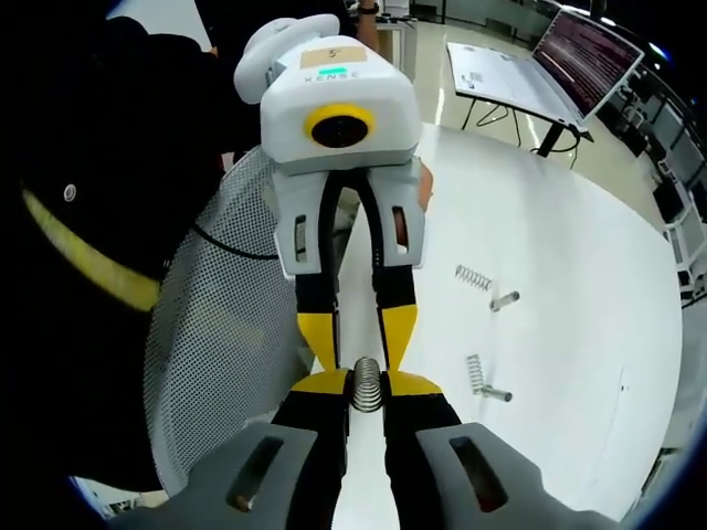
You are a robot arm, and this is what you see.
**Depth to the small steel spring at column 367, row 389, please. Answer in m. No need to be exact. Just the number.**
0.10

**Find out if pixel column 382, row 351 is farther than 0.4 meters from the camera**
No.

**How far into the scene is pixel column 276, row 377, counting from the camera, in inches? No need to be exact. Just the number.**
10

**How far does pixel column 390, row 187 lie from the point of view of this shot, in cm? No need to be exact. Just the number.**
13

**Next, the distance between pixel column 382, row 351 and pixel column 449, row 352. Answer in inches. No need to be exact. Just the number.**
3

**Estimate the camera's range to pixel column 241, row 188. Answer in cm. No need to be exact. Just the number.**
20

